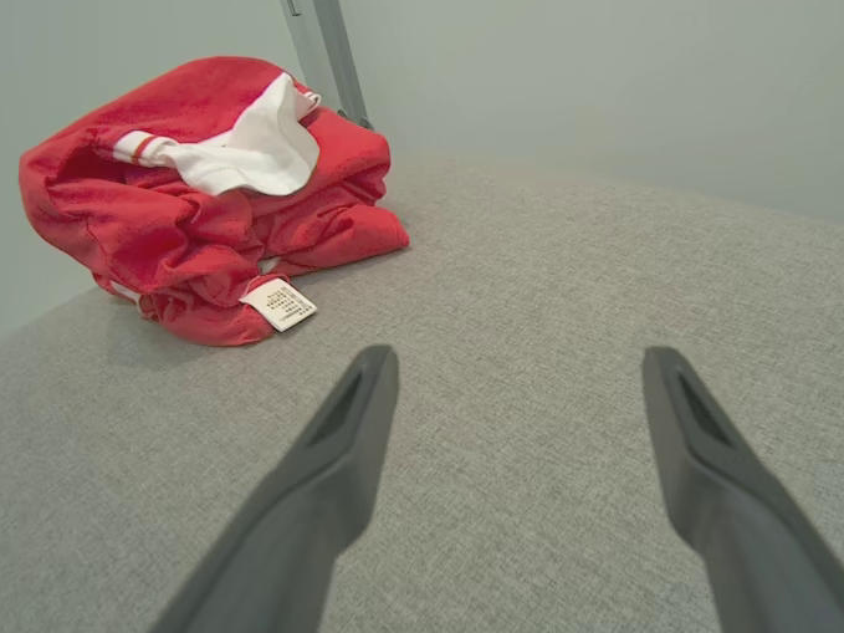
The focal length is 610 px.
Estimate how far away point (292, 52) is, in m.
0.942
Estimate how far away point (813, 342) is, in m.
0.263
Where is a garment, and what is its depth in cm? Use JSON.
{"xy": [198, 192], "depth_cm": 32.2}
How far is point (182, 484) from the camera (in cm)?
25.7
